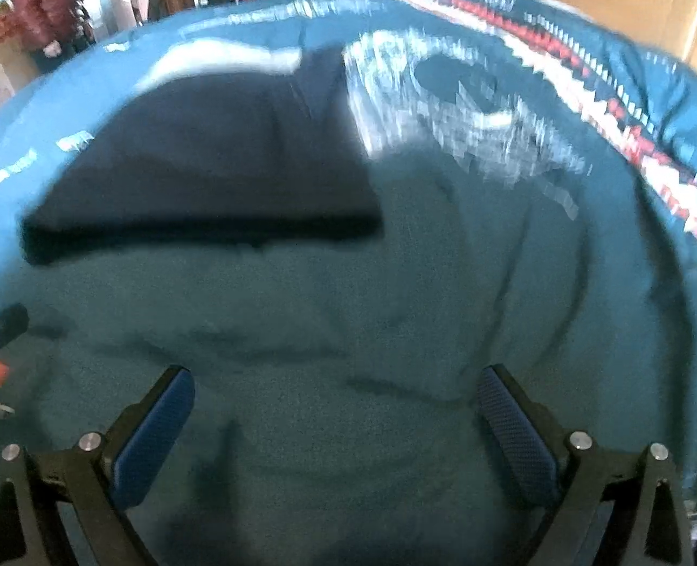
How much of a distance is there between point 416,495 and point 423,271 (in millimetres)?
120

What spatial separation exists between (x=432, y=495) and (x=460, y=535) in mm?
28

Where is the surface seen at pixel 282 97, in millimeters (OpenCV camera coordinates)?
(-53, -152, 239)

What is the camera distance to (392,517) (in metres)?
0.130

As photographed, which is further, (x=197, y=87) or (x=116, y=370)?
(x=197, y=87)

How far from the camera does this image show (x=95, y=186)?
169 millimetres

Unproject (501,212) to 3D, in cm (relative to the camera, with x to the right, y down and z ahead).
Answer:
(9.9, -4.5, 19.7)

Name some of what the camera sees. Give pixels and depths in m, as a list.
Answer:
- dark teal garment (338,340): 0.176 m
- folded black garment (208,173): 0.191 m

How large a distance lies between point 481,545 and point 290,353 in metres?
0.149

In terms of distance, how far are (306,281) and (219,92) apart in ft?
0.612

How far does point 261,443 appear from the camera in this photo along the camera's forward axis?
150mm

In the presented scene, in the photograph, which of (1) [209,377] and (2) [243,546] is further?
(1) [209,377]

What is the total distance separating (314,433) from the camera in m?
0.155

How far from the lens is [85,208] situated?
0.163 meters

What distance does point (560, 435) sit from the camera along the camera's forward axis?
0.224 feet

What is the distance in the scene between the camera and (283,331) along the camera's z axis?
17.8 cm

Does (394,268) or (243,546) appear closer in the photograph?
(243,546)

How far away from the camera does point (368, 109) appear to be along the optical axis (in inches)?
10.32
